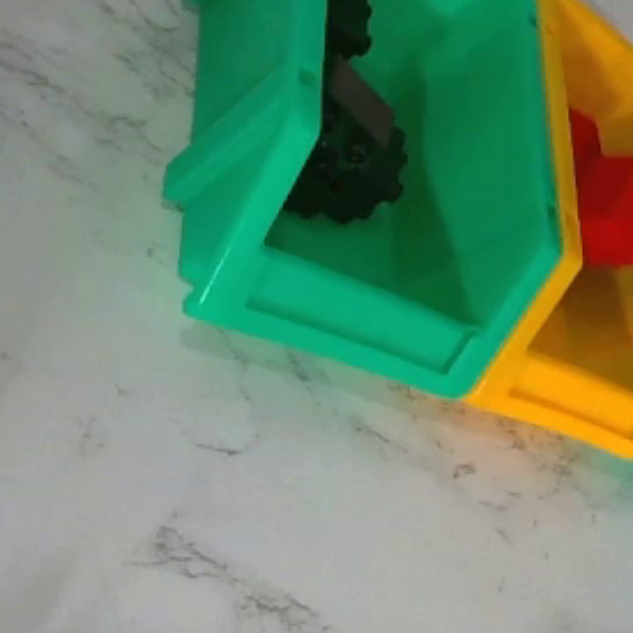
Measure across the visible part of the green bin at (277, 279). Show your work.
Physical size: about 13.0 cm
Opposite edges: (195, 94), (546, 128)
Size in the image = sqrt((546 - 195)^2 + (128 - 94)^2) = 353 px
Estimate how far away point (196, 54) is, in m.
0.342
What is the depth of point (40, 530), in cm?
25.1
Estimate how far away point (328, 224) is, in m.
0.358
